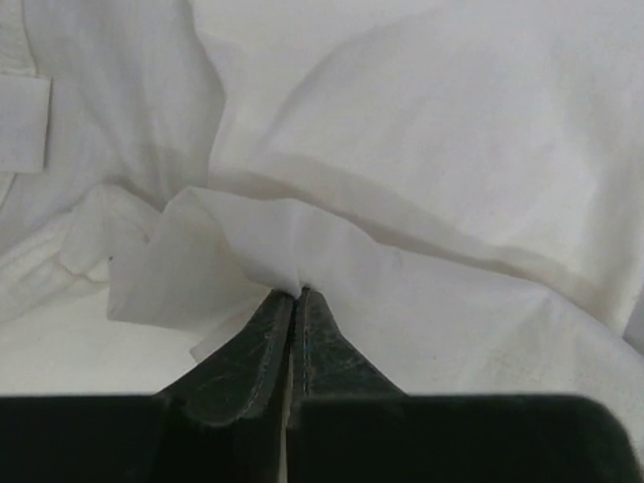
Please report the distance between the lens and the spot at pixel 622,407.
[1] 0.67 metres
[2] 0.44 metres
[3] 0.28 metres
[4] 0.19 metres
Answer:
[4] 0.19 metres
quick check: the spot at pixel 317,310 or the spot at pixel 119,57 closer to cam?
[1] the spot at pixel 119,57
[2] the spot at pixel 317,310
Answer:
[2] the spot at pixel 317,310
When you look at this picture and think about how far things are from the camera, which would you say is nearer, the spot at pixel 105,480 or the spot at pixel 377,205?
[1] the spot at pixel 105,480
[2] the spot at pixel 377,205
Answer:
[1] the spot at pixel 105,480
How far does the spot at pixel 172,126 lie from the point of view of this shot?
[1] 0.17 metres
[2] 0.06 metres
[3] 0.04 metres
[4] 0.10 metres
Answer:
[1] 0.17 metres
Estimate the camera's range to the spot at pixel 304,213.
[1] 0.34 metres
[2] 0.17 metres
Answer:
[2] 0.17 metres
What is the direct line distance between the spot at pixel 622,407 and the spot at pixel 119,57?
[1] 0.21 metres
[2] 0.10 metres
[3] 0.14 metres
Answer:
[1] 0.21 metres
